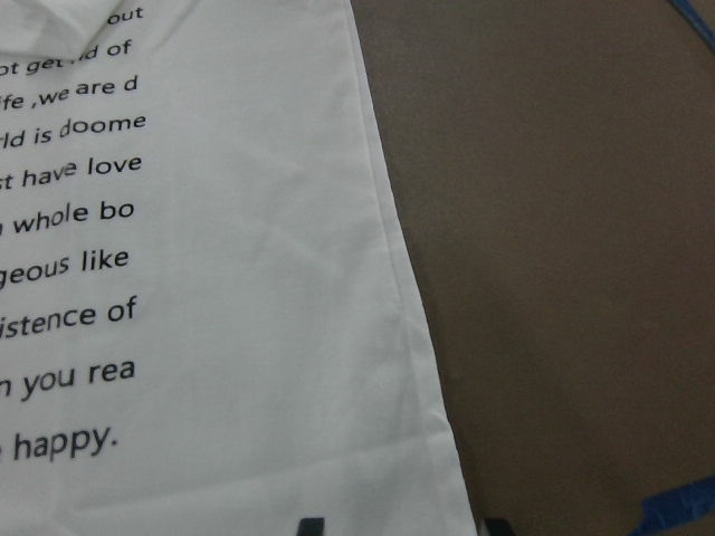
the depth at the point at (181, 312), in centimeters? approximately 19.4 centimeters
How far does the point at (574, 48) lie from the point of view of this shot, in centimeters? approximately 23.8 centimeters
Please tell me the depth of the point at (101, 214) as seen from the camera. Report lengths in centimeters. approximately 21.3 centimeters
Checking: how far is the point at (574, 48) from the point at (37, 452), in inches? approximately 10.8 inches
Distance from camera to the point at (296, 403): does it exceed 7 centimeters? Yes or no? yes
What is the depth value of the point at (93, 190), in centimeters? approximately 21.7 centimeters
